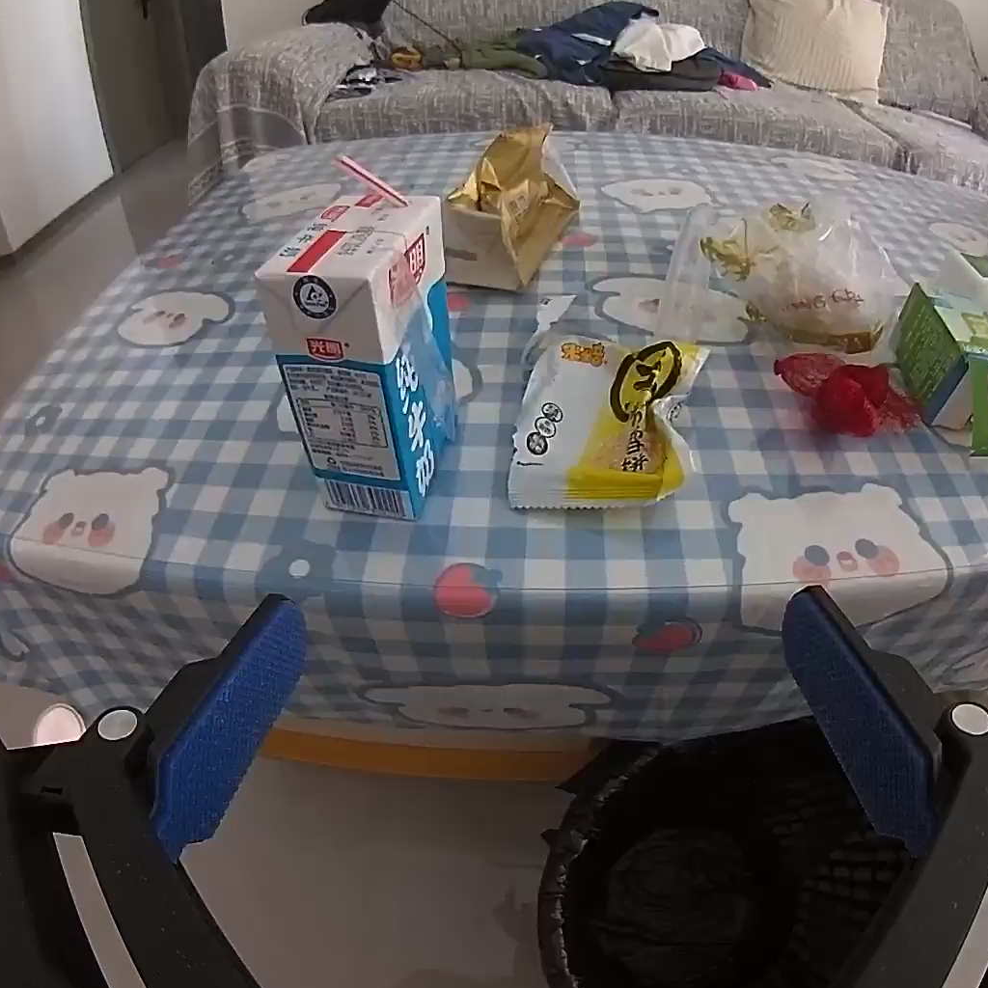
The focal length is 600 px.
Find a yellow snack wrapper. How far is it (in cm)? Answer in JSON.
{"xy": [604, 428], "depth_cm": 25.7}
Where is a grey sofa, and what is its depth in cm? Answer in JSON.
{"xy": [491, 108], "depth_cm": 104.0}
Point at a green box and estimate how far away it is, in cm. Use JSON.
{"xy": [966, 370], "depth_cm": 24.1}
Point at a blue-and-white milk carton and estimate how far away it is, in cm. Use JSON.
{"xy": [364, 356], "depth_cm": 17.5}
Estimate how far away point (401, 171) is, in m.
0.537
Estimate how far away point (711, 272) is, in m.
0.380
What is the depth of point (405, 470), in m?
0.208
